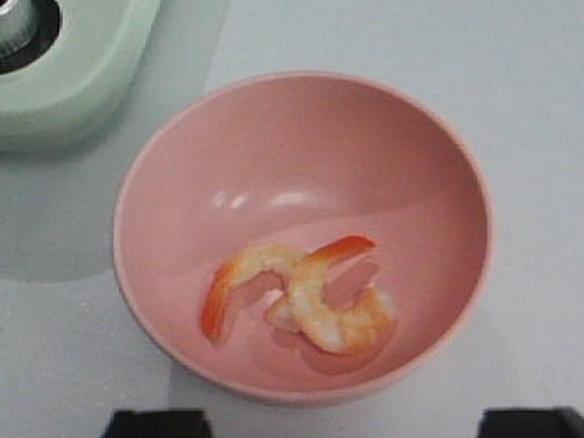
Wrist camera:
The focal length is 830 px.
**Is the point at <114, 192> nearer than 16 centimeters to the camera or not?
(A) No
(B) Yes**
A

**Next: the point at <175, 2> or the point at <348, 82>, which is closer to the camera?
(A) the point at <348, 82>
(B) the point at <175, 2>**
A

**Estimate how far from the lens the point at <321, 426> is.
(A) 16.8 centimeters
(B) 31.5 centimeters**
B

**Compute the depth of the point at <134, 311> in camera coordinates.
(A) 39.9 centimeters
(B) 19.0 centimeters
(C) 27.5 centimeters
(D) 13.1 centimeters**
C

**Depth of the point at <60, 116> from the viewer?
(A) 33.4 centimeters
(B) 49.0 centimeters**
A

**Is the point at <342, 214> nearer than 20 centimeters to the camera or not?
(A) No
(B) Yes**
A

